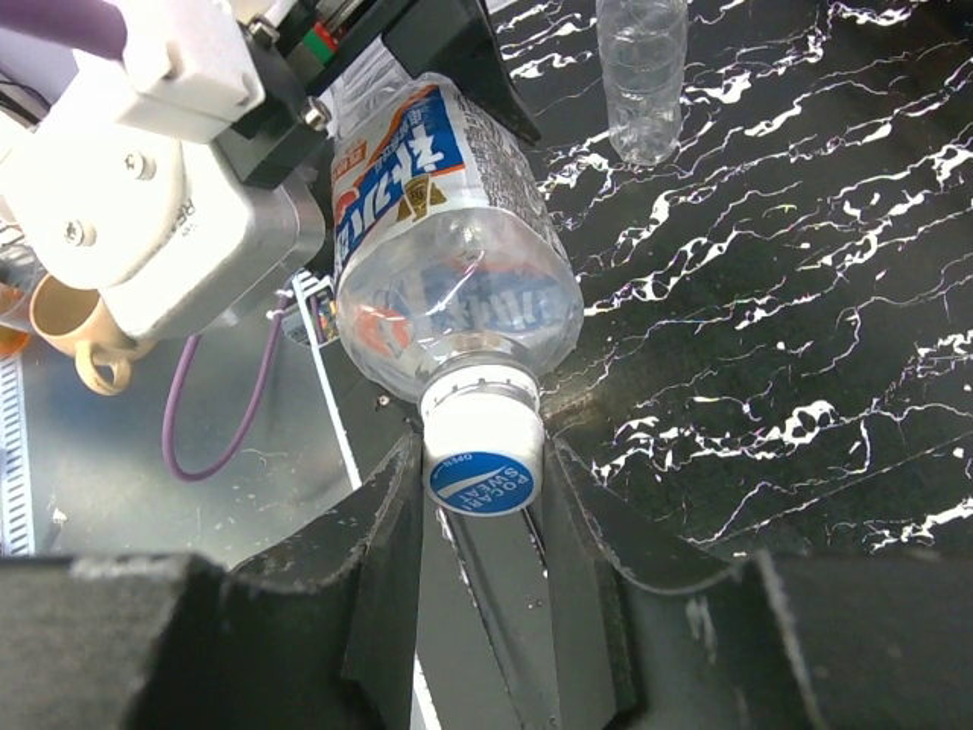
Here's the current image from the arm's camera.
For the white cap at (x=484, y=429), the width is 1.1 inches.
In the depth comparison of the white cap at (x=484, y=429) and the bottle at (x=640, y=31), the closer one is the white cap.
